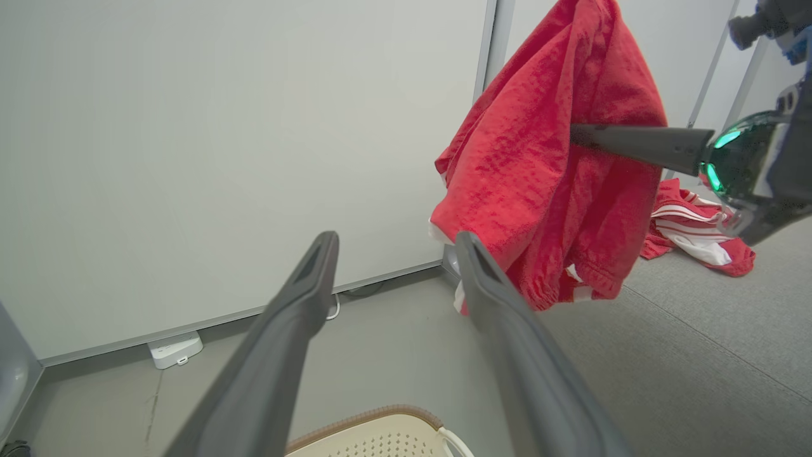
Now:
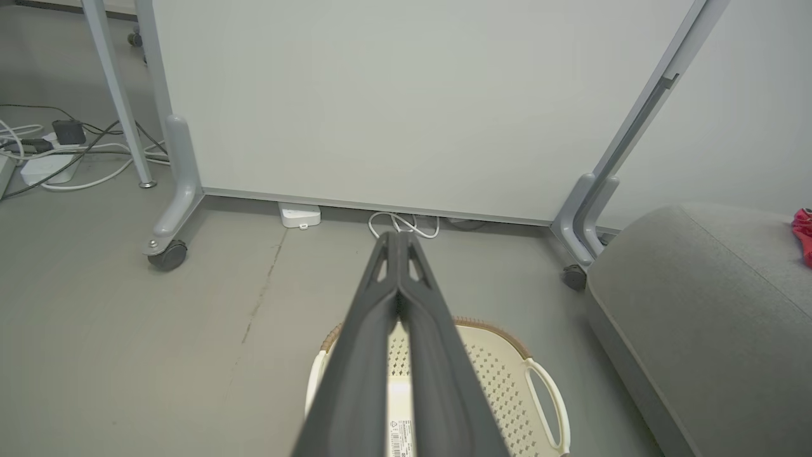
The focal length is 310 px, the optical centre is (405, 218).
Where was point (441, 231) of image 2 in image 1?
[342, 307]
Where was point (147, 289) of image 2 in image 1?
out of view
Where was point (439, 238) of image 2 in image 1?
[341, 315]
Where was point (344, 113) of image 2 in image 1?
[189, 229]
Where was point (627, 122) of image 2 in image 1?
hidden
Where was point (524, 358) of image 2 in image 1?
[436, 429]
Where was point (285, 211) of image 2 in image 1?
[155, 351]
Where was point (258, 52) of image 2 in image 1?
[64, 197]
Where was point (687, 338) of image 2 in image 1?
[568, 343]
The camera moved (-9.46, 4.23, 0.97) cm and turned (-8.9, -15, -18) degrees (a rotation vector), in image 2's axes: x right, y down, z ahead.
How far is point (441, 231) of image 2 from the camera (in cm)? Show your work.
In image 1: (342, 307)
Lens distortion: small
Corrected for the turn = (342, 307) rotated by (8.9, 15, 18) degrees = (408, 246)
Disparity in x = 408 - 441 = -33 px
Pixels from centre = 408 - 405 = 3 px
Depth = (focal length × move right - pixels from centre × move ahead) / disparity = (310 × (-9.46) - 3 × 0.97) / (-33) = (-2932.6 - 2.91) / (-33) = -2935.51 / (-33) = 89.0 cm
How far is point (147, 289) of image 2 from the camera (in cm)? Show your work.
In image 1: out of view, so can't triangulate
Depth ≈ 57.0 cm
